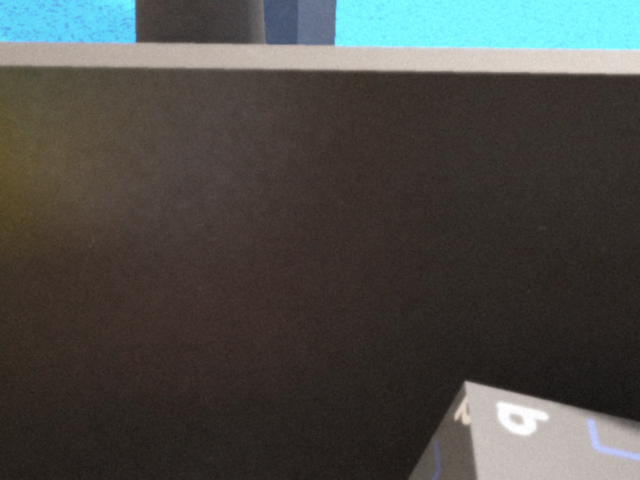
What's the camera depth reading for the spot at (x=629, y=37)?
2.003m
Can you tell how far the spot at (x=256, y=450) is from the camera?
0.306m
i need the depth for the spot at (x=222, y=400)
0.295m
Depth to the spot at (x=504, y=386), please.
0.294m
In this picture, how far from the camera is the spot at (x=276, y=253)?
0.269m
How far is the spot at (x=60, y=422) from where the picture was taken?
0.299m
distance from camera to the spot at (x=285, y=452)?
0.306m
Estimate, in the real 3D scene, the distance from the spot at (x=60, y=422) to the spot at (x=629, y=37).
1.820m
